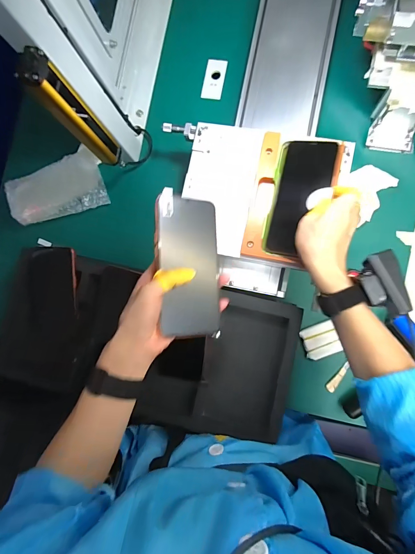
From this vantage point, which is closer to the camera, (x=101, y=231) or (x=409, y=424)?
(x=409, y=424)

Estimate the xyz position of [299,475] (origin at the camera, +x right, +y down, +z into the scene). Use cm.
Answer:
(10.7, 23.2, 36.9)

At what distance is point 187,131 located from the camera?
1.613 ft

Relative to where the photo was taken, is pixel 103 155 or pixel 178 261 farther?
pixel 103 155

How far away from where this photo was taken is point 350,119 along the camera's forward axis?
55.5 centimetres

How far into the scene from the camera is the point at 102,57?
0.48m

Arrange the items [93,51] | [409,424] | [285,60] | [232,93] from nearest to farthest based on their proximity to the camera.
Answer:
[409,424]
[93,51]
[285,60]
[232,93]

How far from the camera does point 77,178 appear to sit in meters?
0.62

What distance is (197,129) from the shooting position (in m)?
0.49

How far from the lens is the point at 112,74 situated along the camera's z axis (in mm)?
521

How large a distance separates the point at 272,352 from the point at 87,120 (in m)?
0.41

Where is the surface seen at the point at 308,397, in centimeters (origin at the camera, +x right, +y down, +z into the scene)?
(17.8, 21.1, 55.6)

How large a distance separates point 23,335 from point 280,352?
1.411 ft

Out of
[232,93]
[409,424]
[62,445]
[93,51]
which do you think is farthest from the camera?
[232,93]

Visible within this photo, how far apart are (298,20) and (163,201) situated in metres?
0.39

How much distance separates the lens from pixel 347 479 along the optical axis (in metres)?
0.36

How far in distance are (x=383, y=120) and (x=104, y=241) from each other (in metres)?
0.55

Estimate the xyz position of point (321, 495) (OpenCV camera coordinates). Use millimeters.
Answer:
(120, 229, 332)

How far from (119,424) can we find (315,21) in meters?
0.63

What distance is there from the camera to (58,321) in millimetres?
556

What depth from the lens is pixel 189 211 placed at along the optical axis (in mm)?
373

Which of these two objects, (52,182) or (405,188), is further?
(52,182)

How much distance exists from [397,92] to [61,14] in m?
0.46
